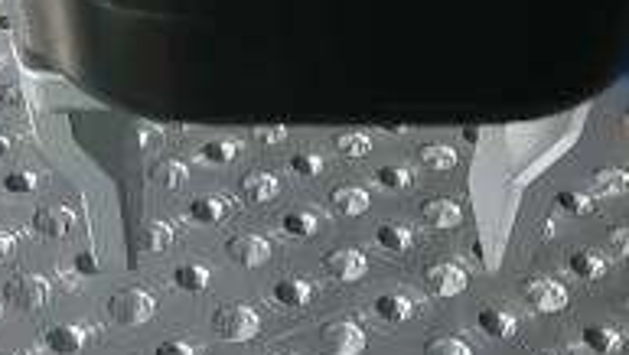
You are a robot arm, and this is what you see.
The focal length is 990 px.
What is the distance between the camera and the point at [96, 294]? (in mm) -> About 186 millimeters.
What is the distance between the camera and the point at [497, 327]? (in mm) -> About 195 millimeters.
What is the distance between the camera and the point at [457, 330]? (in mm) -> About 192 millimeters.
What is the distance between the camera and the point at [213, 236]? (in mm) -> About 203 millimeters.
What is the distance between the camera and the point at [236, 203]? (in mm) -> About 211 millimeters.
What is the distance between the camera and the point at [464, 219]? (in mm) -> About 217 millimeters.
